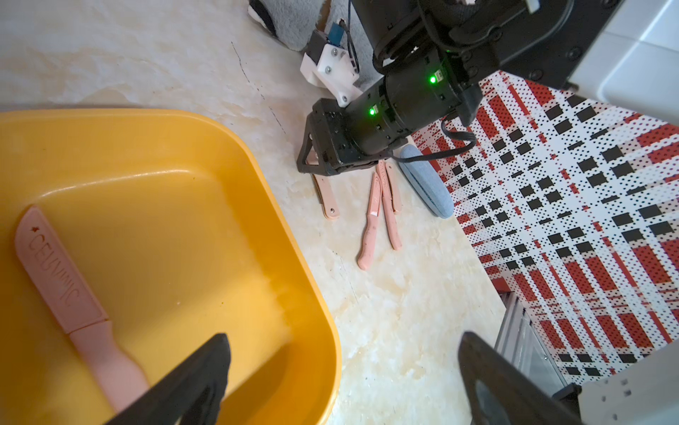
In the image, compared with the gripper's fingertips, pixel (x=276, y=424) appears lower.
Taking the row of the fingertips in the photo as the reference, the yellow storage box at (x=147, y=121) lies above it.
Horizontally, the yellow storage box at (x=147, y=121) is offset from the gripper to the left.
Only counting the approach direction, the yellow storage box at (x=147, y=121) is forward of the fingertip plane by 0.124 m.
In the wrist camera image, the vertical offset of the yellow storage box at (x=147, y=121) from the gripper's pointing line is 0.063 m up.
